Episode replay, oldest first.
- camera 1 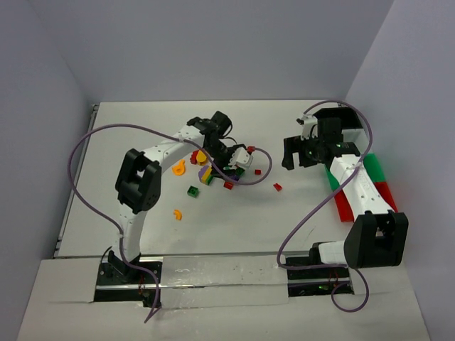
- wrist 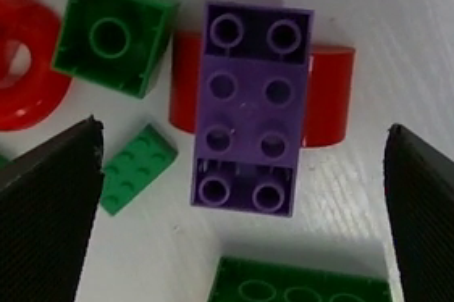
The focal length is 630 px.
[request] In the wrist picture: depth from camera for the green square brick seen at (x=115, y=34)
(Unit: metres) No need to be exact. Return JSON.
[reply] {"result_m": 0.21}
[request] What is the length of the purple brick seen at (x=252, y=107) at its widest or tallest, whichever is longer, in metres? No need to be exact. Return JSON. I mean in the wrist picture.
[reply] {"result_m": 0.06}
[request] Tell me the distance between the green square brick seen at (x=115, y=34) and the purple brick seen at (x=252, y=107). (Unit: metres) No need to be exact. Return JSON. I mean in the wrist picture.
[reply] {"result_m": 0.06}
